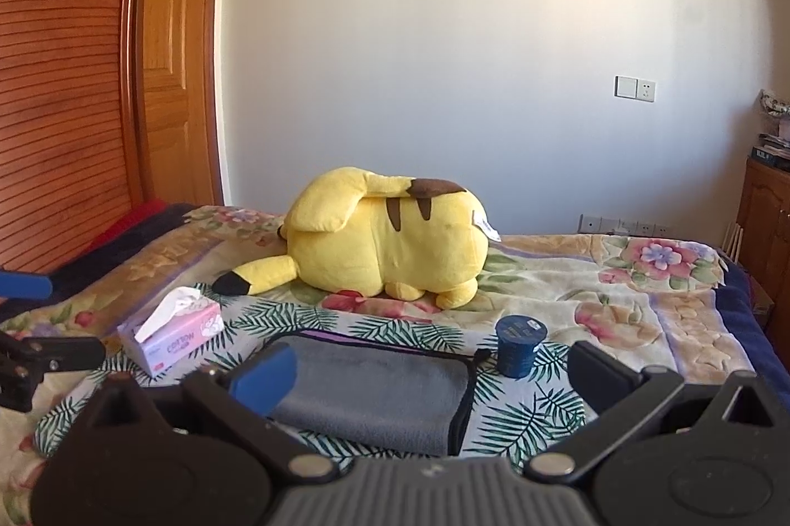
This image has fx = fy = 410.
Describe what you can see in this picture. Beyond your gripper is a bed with a floral cover, on which lie a big yellow plush toy, a pink tissue box, a folded grey cloth and a dark blue cup-shaped container on a leaf-patterned cloth.
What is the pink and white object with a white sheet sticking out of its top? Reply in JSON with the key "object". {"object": "tissue box"}
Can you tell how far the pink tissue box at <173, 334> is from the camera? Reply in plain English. Roughly 485 mm from the viewpoint.
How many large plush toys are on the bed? There is one large plush toy on the bed.
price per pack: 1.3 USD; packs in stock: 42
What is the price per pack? 1.3 USD
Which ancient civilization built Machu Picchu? The Inca
